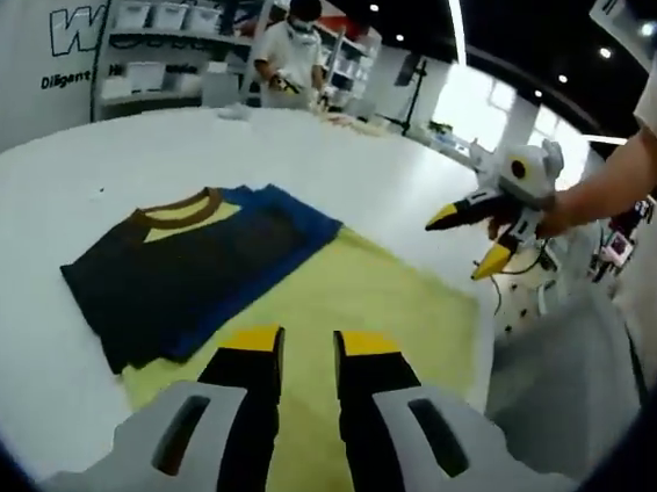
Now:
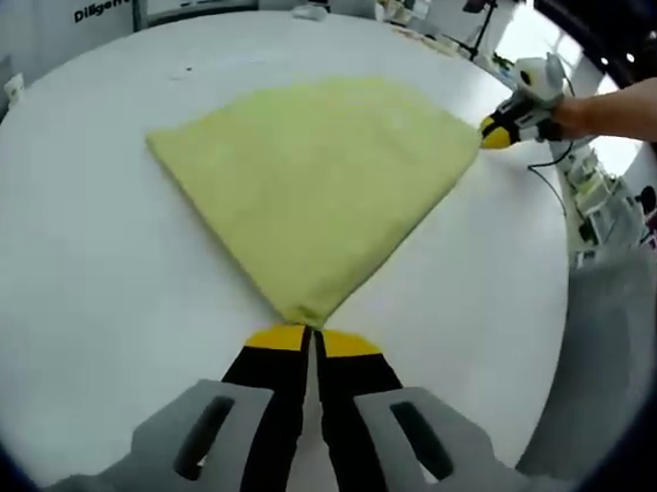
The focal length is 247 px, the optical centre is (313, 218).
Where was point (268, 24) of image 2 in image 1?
[192, 130]
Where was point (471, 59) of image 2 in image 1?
[404, 134]
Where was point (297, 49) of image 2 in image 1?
[204, 163]
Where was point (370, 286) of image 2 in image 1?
hidden
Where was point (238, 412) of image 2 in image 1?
on the gripper
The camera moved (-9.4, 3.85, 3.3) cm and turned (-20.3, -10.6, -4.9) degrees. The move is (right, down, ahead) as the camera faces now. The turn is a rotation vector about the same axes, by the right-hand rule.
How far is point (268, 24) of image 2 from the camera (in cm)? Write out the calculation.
In image 1: (192, 130)
Lens distortion: too large to triangulate
Depth ≈ 53.7 cm
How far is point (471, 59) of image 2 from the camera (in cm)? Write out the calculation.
In image 1: (404, 134)
Lens distortion: too large to triangulate
Depth ≈ 143.3 cm
